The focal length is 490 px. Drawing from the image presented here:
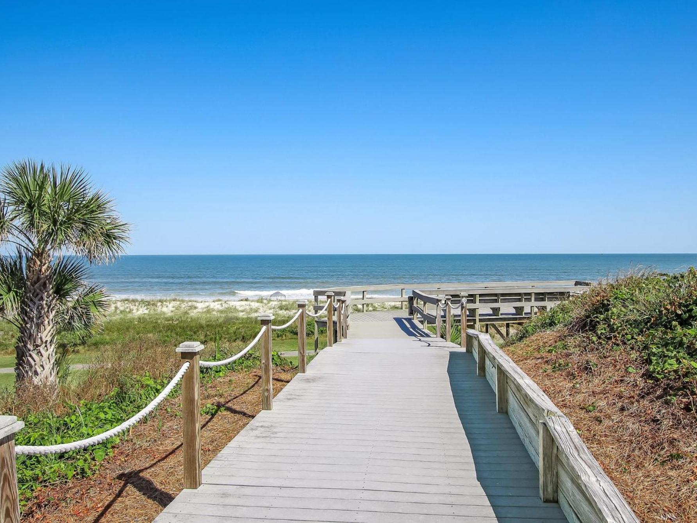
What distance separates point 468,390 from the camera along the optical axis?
23.9ft

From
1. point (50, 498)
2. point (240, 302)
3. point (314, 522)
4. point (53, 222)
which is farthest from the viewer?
point (240, 302)

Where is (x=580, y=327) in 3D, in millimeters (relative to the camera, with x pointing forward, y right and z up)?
(8142, 3908, -1113)

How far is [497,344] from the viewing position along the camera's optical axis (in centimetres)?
1416

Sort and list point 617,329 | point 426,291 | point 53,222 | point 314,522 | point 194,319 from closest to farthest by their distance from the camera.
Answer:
point 314,522 → point 617,329 → point 53,222 → point 426,291 → point 194,319

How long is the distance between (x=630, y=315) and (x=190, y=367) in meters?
6.04

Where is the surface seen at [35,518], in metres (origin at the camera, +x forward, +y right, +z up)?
(4.21, -2.65, -2.19)

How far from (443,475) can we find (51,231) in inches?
310

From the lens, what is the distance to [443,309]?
16784 mm

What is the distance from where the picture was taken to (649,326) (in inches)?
258

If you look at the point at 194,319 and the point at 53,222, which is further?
the point at 194,319

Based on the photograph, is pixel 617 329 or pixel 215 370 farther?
pixel 215 370

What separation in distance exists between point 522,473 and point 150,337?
11.6 m

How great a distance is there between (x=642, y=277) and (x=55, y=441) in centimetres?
959

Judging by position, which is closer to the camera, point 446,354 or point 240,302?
point 446,354

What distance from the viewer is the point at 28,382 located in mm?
8358

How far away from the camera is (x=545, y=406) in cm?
396

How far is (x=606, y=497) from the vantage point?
272 cm

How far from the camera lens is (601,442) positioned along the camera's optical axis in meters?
4.65

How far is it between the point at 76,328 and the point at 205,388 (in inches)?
142

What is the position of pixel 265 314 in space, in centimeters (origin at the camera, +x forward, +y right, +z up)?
(674, -114, -73)

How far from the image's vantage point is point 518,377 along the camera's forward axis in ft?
16.6

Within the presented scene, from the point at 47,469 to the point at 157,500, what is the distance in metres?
1.27
